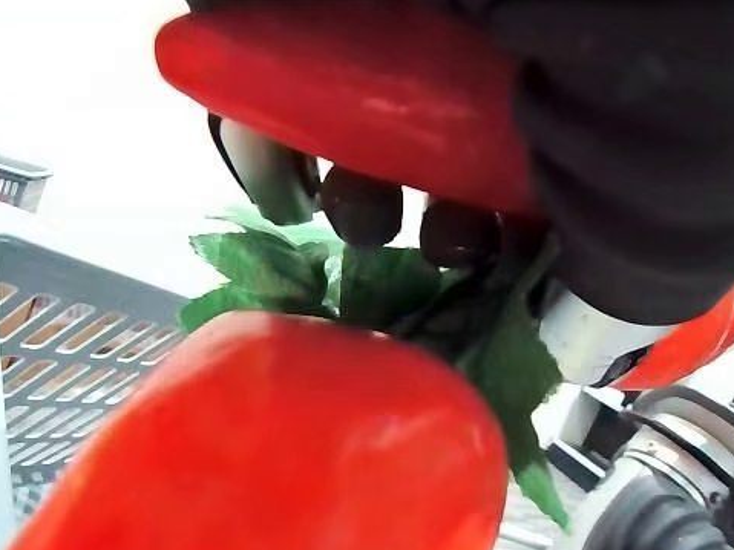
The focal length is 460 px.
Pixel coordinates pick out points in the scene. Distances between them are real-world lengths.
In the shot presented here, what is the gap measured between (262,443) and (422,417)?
0.03 m

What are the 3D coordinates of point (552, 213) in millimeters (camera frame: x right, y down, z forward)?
(30, -10, 73)

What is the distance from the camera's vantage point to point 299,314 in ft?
0.42

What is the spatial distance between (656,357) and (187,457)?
152 mm

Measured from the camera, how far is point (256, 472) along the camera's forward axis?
94mm

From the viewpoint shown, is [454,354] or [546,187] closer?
[546,187]

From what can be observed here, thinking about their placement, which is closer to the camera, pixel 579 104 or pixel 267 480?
pixel 579 104

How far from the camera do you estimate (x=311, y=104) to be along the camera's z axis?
82 millimetres

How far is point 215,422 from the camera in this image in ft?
0.33

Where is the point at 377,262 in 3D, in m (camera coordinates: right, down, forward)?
(0.003, -0.003, 0.125)

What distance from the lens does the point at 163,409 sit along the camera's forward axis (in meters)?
0.10

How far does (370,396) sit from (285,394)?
0.060 ft

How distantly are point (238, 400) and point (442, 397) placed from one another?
44 millimetres

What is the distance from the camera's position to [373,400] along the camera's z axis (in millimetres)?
99

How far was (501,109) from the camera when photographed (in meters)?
0.07

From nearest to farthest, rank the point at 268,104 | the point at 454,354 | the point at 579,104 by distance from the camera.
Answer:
the point at 579,104
the point at 268,104
the point at 454,354

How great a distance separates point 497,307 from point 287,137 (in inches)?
2.34

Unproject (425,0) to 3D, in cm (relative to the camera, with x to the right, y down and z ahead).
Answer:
(0.9, -4.1, 7.3)

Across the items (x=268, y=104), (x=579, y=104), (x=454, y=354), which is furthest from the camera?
(x=454, y=354)

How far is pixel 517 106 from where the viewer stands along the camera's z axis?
0.07 meters

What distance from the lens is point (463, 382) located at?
0.11m

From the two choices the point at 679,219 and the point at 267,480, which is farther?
the point at 267,480

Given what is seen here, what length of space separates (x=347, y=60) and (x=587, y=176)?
0.139ft
